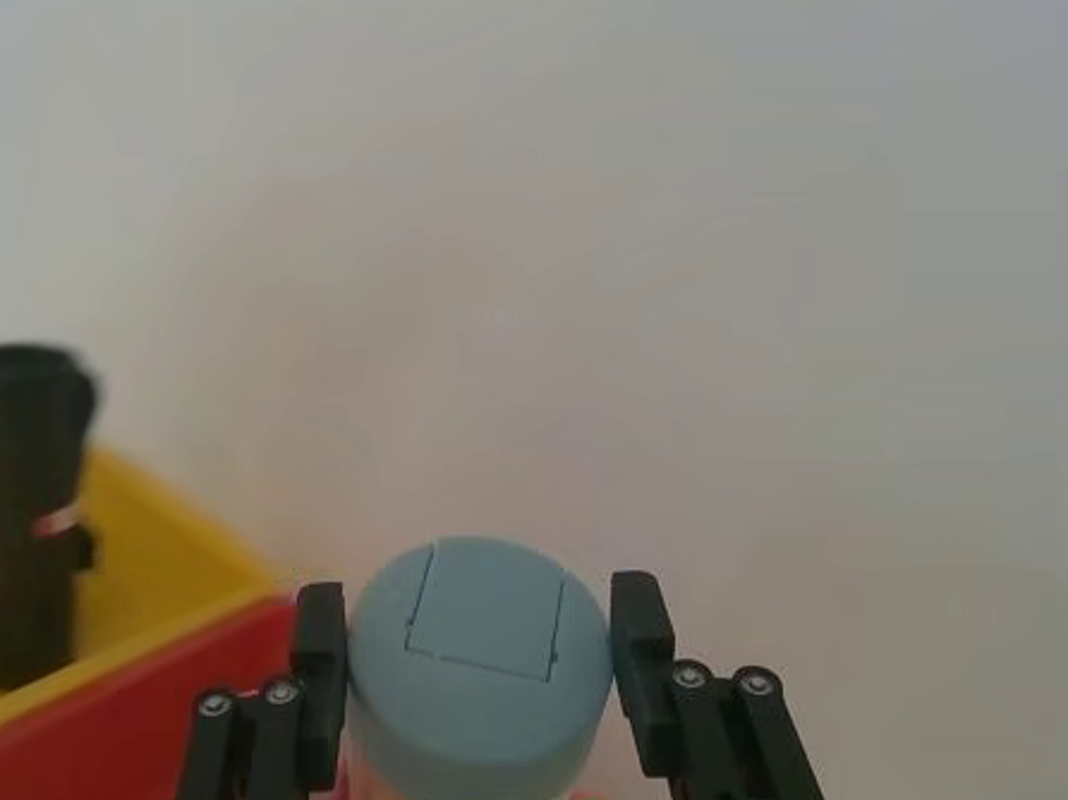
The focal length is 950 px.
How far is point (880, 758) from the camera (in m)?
0.33
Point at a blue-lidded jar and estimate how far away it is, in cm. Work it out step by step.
Position in the image: (477, 667)
Endpoints: (354, 675), (612, 668)
Apparent span = sqrt((612 - 354)^2 + (675 - 668)^2) = 258 px
Real span ≈ 4.4 cm
Depth = focal length * real span / apparent span = 950 * 4.4 / 258 = 16.2 cm
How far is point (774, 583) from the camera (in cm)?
33.0
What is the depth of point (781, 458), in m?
0.31
